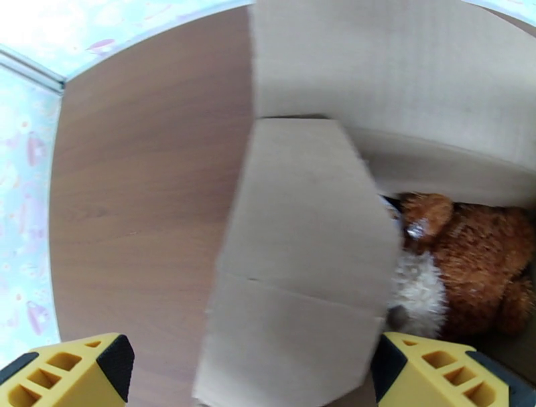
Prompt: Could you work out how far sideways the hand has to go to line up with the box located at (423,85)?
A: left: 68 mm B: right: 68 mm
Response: B

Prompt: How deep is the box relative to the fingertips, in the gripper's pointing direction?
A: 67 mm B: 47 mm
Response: B

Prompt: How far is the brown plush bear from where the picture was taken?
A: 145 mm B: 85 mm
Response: A

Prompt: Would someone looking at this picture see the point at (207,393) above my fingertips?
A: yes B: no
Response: B

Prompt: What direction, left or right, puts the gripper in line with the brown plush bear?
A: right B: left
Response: A

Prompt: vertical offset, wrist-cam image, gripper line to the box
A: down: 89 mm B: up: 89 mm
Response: B

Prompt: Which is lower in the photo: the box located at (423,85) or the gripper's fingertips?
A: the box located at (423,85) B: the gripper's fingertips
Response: B

